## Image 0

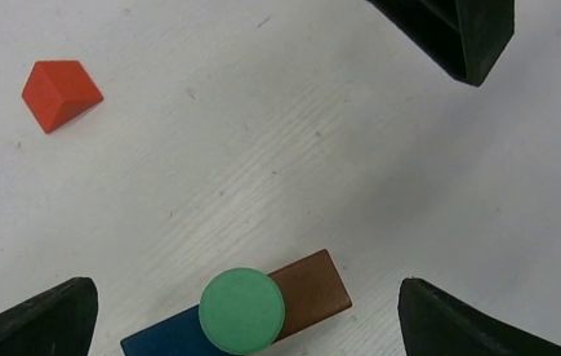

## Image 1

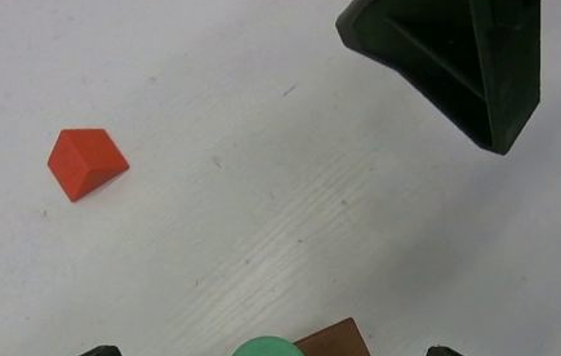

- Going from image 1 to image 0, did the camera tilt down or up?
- down
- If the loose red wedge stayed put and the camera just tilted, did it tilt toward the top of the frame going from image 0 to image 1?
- yes
